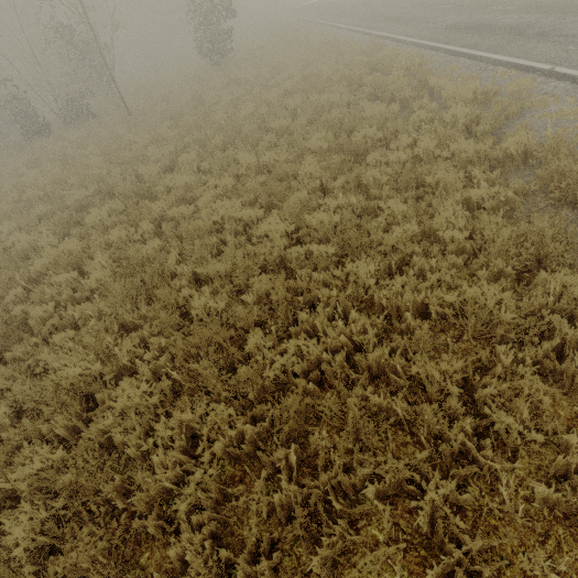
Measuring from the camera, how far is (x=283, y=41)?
980 inches

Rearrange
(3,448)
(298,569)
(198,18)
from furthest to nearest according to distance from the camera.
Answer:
(198,18), (3,448), (298,569)

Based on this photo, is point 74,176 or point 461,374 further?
point 74,176

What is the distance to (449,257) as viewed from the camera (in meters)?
5.05

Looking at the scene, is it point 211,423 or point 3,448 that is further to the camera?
point 3,448

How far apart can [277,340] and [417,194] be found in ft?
13.1

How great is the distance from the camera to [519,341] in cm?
407

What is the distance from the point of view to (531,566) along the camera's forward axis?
2652 millimetres

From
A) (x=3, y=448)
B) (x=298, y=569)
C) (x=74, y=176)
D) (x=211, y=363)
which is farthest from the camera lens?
(x=74, y=176)

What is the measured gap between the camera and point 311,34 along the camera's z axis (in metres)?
24.8

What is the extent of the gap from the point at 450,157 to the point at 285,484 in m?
6.34

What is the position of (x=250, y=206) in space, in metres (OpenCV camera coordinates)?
(-0.80, -1.70, 7.18)

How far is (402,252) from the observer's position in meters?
5.33

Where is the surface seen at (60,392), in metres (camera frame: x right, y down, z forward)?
(-2.95, 1.33, 4.46)

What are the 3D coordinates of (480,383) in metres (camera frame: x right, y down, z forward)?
(1.90, 0.94, 3.58)

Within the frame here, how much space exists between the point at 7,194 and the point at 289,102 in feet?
36.5

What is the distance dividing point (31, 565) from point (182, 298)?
348cm

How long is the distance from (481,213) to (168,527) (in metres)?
5.91

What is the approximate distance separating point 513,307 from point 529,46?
1080 centimetres

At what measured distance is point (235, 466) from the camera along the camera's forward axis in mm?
3777

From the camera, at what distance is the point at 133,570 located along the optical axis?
3280 millimetres

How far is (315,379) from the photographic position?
419cm

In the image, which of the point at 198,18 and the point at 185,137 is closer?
the point at 185,137
